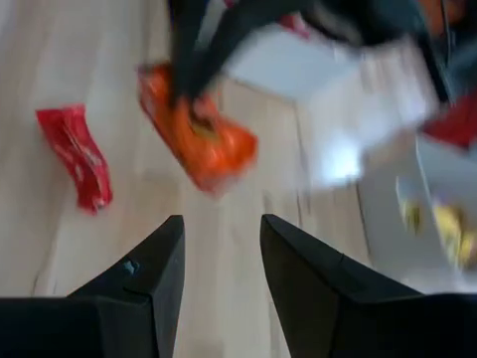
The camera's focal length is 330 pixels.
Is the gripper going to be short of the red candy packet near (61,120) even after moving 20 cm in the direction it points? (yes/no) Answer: no
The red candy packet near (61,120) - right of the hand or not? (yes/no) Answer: no
